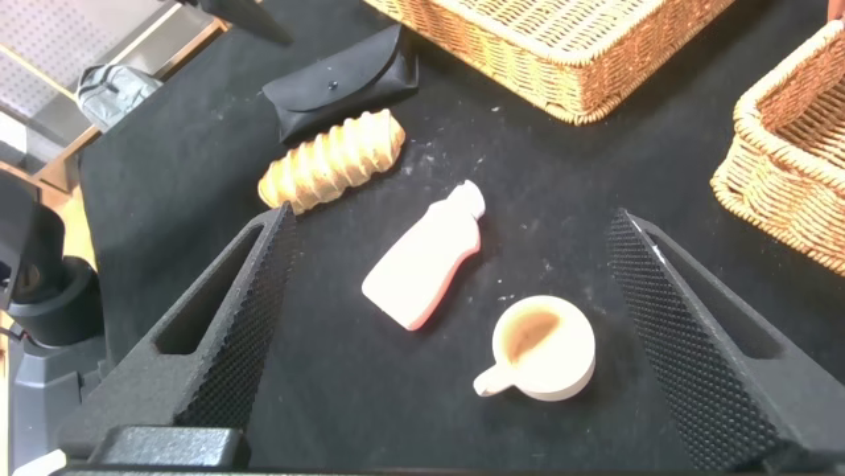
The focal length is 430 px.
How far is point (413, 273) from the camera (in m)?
0.305
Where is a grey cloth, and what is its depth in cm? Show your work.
Location: (115, 86)
Opposite edges: (82, 112), (133, 69)
Span in pixels = √((133 − 82)² + (112 − 69)²) = 67 px
True span ≈ 26.4 cm
Distance = focal length × true span / span in pixels = 430 × 26.4 / 67 = 169.4 cm
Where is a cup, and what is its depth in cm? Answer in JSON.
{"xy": [544, 339], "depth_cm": 27.1}
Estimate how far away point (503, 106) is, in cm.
38.2
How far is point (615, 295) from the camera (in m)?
0.273
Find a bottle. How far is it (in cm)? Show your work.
Location: (405, 283)
Opposite edges: (385, 311), (481, 194)
Span in pixels = √((481 − 385)² + (311 − 194)²) = 151 px
True span ≈ 11.2 cm
Distance = focal length × true span / span in pixels = 430 × 11.2 / 151 = 31.9 cm
